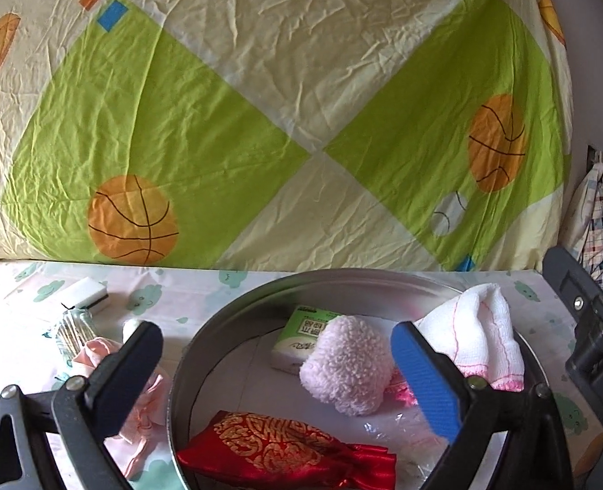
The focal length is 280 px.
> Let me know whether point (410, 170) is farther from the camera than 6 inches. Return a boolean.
True
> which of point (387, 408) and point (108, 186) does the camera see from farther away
Point (108, 186)
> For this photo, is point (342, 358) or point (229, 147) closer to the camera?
Point (342, 358)
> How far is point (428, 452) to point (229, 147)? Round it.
Approximately 13 inches
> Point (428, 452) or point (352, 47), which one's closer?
Point (428, 452)
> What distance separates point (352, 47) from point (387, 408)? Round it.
Approximately 14 inches
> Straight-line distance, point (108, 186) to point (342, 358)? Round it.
Approximately 13 inches
